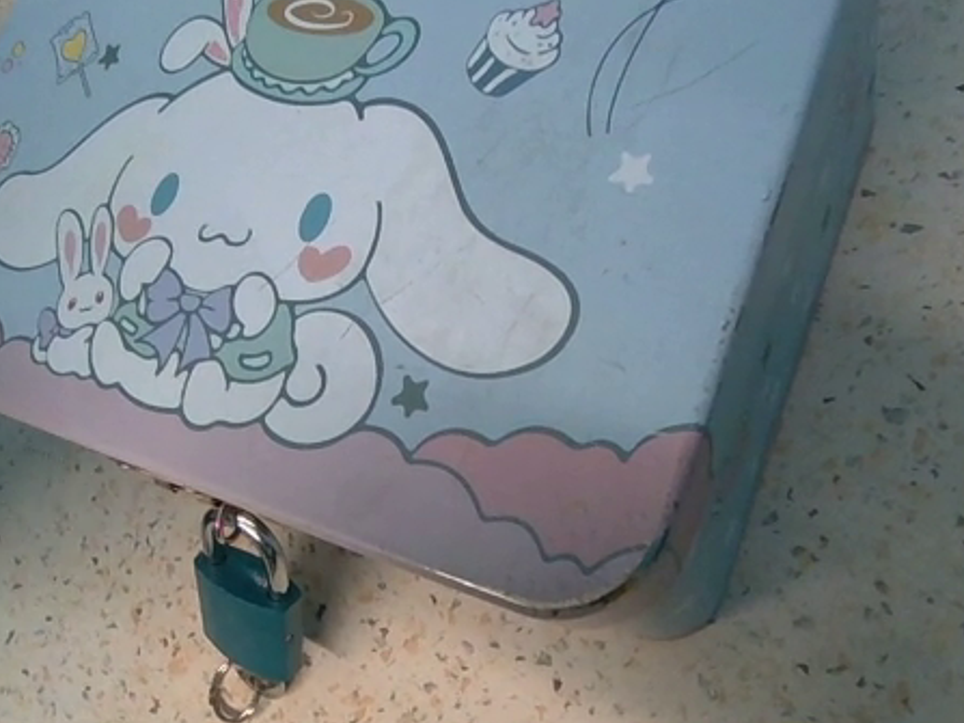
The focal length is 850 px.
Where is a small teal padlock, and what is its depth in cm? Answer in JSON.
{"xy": [246, 605], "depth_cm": 17.1}
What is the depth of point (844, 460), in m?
0.161
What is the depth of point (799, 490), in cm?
16.3
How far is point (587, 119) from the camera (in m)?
0.115
